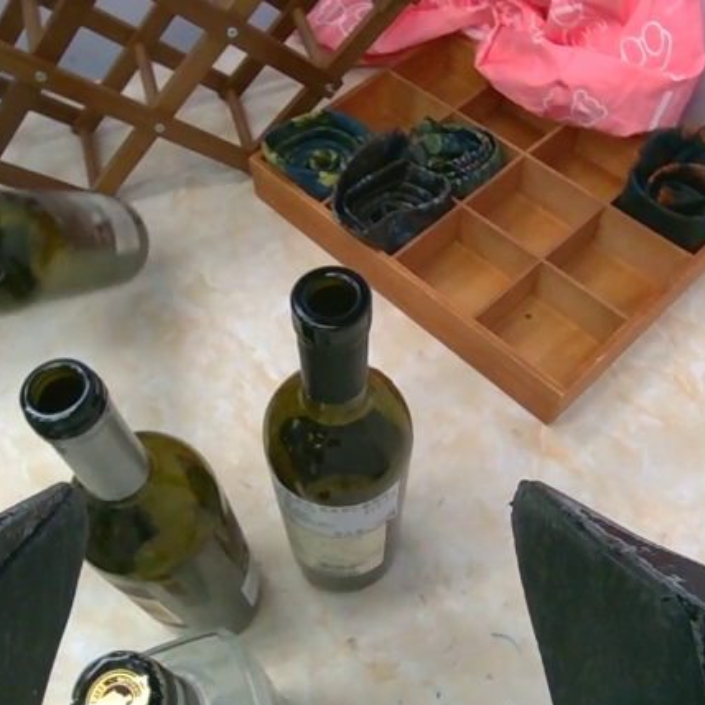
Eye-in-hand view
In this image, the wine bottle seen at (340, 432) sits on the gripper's right.
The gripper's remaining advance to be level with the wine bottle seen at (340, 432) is 12 centimeters.
